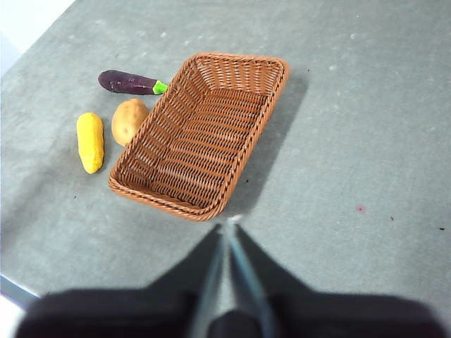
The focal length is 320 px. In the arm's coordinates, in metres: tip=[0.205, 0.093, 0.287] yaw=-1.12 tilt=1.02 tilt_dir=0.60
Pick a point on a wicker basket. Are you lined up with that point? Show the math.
Wicker basket: at (180, 167)
Going straight down, the gripper lands at: (290, 337)
Gap right in the image ≈ -0.147 m
Gap up in the image ≈ 0.247 m
Image right, in the arm's axes = (cos(yaw), sin(yaw)) = (cos(-1.12), sin(-1.12)) = (0.436, -0.900)
Image up, in the arm's axes = (-sin(yaw), cos(yaw)) = (0.900, 0.436)
Move = gap right * image right + gap up * image up = -0.147 * (0.436, -0.900) + 0.247 * (0.900, 0.436) = (0.158, 0.240) m
New position = tip + move = (0.205, 0.093) + (0.158, 0.240) = (0.363, 0.333) m
Length of the move = sqrt(0.158^2 + 0.240^2) = 0.287 m
Lined up (within 0.02 m)? 0.287 >= 0.02, so no
